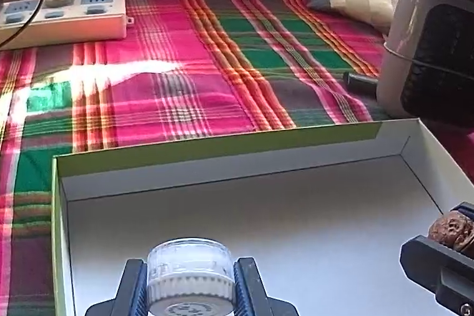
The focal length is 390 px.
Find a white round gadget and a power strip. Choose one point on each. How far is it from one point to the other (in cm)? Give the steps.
White round gadget: pixel (190, 273), depth ≈ 10.6 cm
Power strip: pixel (96, 17), depth ≈ 33.6 cm
Gap across the image ≈ 19.6 cm
Depth gap = 33.6 − 10.6 = 23.0 cm
Straight-line distance = √(gap across the image² + depth gap²) = √(19.6² + 23.0²) = 30.2 cm
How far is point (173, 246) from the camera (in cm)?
11.2
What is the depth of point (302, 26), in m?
0.416
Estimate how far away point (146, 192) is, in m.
0.218
